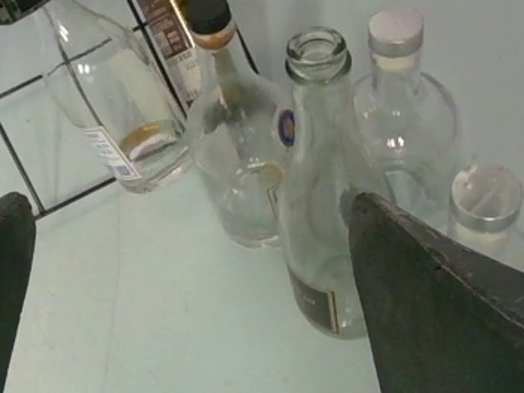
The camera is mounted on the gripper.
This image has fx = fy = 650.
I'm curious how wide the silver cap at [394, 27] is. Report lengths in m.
0.031 m
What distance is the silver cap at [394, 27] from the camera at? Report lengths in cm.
I'd estimate 39.1 cm.
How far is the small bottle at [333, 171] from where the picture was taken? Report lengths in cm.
36.2 cm or so.
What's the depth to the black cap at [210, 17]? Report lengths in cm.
40.4 cm from the camera.
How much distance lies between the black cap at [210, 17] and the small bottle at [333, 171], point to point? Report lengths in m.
Straight line: 0.123 m.
